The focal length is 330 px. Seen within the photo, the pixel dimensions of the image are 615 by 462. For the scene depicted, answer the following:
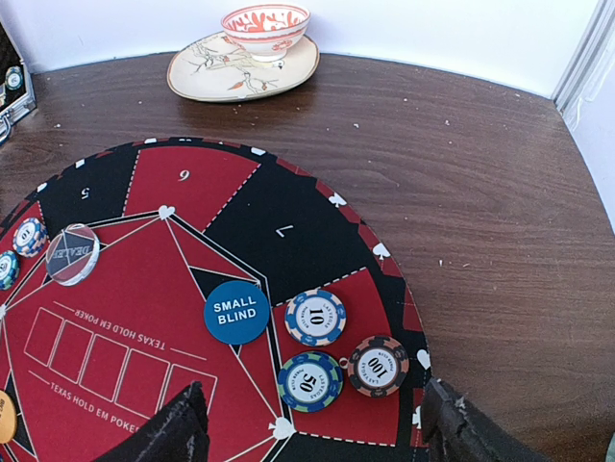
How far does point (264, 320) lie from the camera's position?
0.728 ft

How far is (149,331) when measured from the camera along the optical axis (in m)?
0.217

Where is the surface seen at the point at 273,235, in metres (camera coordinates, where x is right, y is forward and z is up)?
(-0.031, 0.263, -0.005)

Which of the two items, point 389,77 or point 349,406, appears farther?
point 389,77

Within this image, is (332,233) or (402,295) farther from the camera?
(332,233)

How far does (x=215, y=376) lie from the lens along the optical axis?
20.2 centimetres

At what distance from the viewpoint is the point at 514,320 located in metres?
0.226

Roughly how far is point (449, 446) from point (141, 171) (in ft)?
1.091

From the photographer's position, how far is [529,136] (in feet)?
1.152

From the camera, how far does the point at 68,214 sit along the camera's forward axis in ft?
0.887

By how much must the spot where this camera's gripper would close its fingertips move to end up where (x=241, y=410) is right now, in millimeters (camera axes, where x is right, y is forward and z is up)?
(-49, 99, -67)

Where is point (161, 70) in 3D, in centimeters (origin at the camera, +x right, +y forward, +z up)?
(-22.3, 41.0, 23.3)

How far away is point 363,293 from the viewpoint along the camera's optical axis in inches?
9.35

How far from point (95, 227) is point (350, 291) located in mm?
240

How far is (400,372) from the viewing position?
0.197 metres

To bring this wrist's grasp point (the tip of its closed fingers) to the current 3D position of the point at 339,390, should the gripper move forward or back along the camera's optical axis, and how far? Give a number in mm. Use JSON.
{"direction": "forward", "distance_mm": 103}

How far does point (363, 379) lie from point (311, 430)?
1.92 inches

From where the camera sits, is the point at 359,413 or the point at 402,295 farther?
the point at 402,295

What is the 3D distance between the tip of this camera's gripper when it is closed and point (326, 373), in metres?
0.116

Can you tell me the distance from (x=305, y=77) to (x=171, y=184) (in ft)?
0.624

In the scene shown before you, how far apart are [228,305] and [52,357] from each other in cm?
16.6

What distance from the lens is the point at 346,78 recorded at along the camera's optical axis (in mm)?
391

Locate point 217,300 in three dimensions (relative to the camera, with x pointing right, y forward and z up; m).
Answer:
(-0.069, 0.228, -0.053)

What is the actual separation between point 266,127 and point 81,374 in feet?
0.967

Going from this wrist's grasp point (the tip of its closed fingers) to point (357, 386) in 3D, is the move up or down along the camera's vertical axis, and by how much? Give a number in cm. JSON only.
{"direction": "down", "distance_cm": 4.8}

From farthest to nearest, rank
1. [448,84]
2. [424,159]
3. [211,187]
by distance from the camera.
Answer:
[448,84] > [424,159] > [211,187]

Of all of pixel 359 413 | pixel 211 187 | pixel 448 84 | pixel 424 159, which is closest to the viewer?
pixel 359 413
